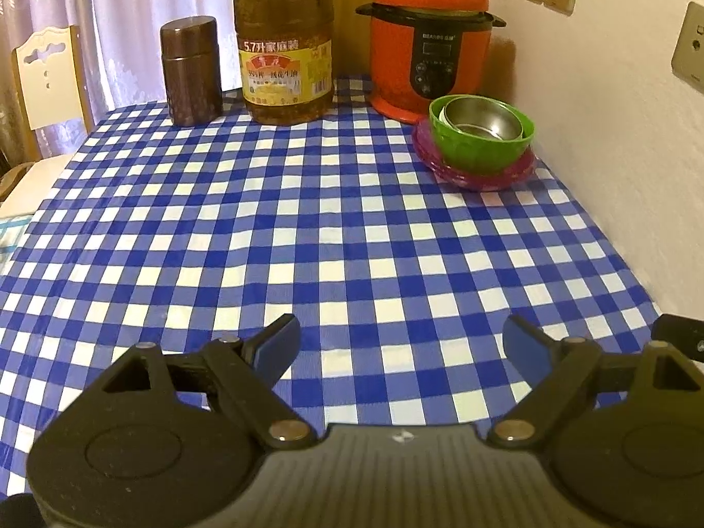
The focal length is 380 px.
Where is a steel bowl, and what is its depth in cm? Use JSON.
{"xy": [476, 115], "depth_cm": 54.3}
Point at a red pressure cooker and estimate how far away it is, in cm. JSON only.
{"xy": [433, 24], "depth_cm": 52.9}
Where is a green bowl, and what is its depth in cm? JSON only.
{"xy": [467, 152], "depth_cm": 46.7}
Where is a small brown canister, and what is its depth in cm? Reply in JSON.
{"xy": [190, 50], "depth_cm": 54.1}
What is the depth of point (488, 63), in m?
0.76
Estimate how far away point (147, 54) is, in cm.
126.8
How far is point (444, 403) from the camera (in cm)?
29.9
